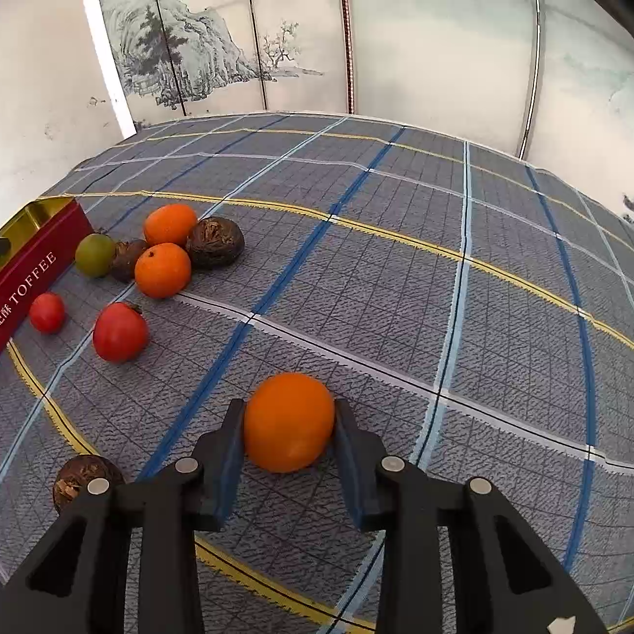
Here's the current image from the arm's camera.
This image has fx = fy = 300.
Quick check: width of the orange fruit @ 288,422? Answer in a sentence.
The physical width of the orange fruit @ 288,422 comes out to 3.2 cm.
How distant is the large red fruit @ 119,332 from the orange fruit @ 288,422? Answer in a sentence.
The vector from the orange fruit @ 288,422 to the large red fruit @ 119,332 has a length of 10.1 cm.
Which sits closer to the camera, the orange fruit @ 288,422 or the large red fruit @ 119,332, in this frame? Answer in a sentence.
In this photo, of the orange fruit @ 288,422 and the large red fruit @ 119,332, the one closer to the camera is the orange fruit.
